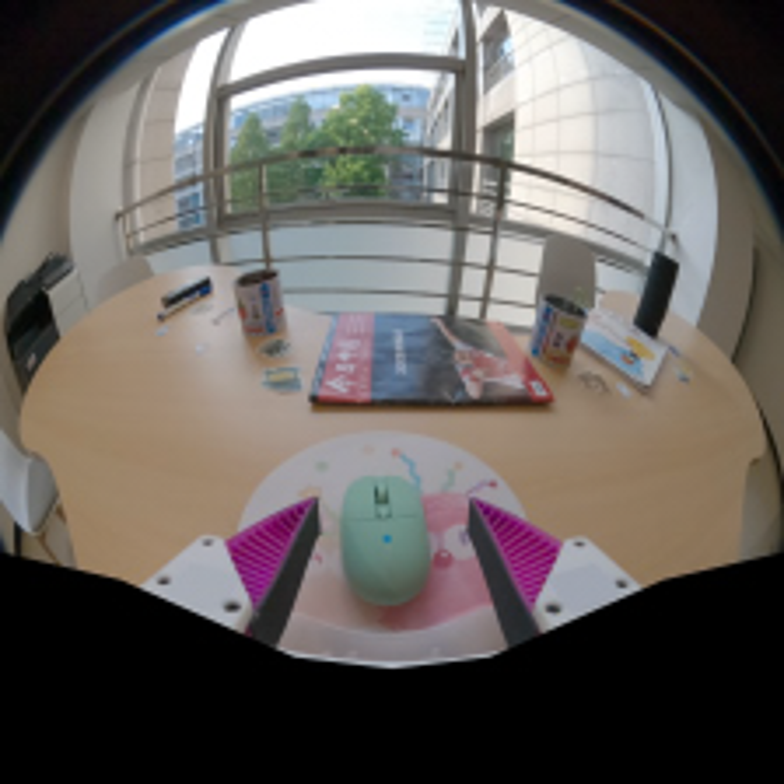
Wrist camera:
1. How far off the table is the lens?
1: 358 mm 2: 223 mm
2: 223 mm
